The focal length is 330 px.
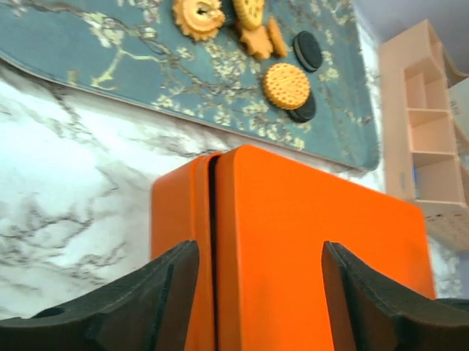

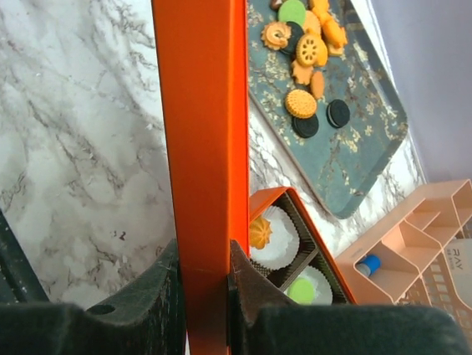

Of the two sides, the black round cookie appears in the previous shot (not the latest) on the right.
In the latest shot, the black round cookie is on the right.
